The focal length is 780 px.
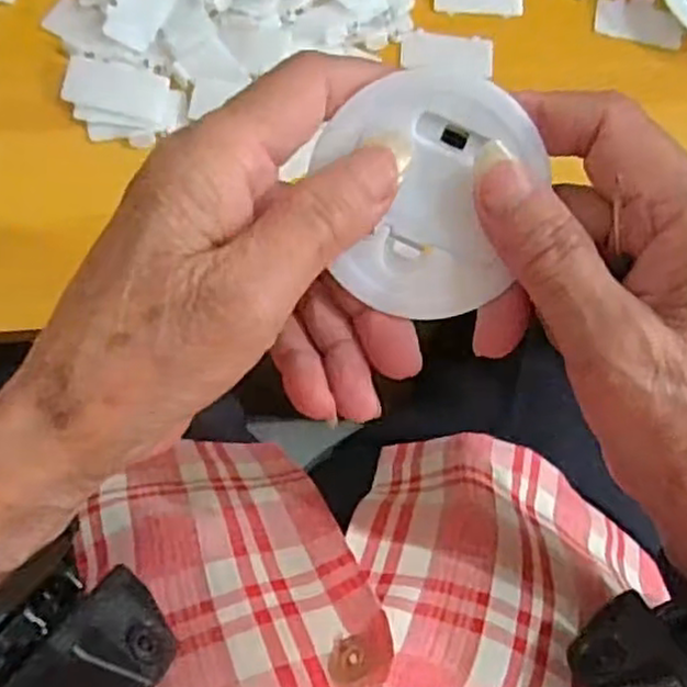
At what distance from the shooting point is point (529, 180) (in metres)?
0.210

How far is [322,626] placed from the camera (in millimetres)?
229

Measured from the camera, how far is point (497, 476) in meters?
0.314

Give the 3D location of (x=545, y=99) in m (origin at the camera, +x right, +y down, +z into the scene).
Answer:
(0.055, -0.066, 0.211)

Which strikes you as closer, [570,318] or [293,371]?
[570,318]

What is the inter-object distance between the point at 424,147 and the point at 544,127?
0.033m

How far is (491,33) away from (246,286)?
289mm

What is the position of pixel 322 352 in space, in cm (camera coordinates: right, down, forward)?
(-0.6, 0.3, 23.3)

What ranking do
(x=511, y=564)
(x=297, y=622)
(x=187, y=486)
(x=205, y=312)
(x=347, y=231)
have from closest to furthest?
(x=205, y=312)
(x=347, y=231)
(x=297, y=622)
(x=511, y=564)
(x=187, y=486)

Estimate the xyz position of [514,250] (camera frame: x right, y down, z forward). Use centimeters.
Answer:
(4.6, -2.5, 21.1)

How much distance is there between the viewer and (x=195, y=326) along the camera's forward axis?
7.21 inches

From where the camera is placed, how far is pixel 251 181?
0.199 meters

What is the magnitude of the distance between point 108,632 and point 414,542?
10.6 cm

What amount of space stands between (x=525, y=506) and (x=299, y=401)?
0.414 ft

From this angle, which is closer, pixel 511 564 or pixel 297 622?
pixel 297 622

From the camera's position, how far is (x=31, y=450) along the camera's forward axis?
19.1cm

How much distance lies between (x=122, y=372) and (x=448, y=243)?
9.7 centimetres

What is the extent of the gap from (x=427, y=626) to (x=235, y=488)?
3.92 inches

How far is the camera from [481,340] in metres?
0.229

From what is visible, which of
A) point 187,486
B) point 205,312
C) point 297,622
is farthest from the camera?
point 187,486

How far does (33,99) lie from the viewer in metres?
0.380

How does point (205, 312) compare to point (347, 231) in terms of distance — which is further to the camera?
point (347, 231)

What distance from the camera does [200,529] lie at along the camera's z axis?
267 mm
